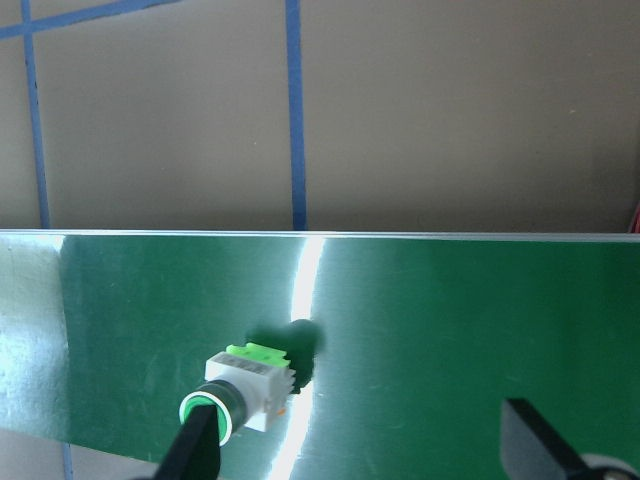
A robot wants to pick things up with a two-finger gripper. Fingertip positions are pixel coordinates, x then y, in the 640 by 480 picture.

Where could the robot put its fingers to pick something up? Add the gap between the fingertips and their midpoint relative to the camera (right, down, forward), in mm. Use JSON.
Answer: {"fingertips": [[189, 365], [309, 406]], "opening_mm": 76, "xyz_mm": [-43, 82, 260]}

